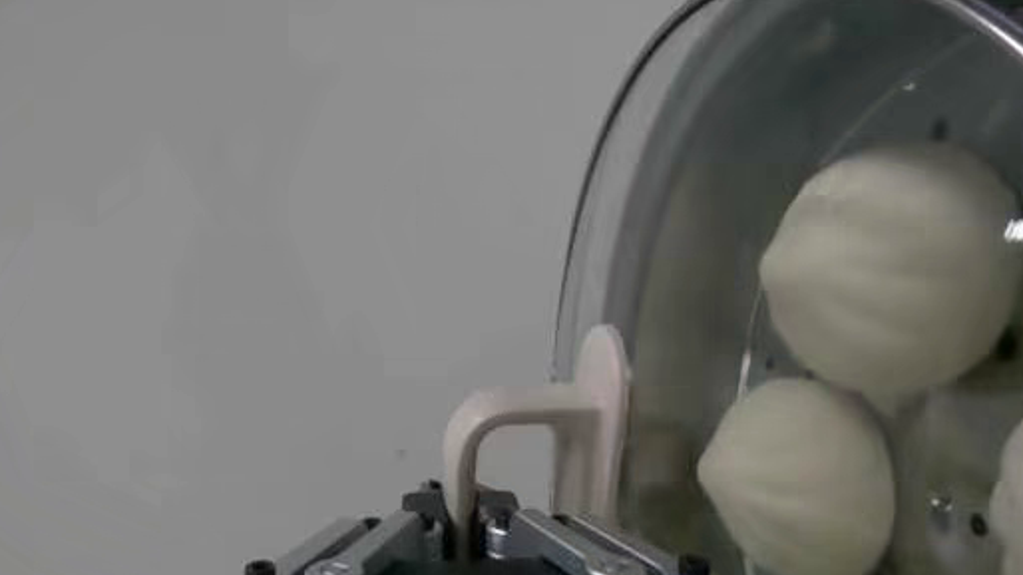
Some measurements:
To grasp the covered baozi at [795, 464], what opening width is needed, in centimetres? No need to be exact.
6 centimetres.
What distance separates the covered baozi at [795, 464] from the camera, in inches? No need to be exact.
9 inches.
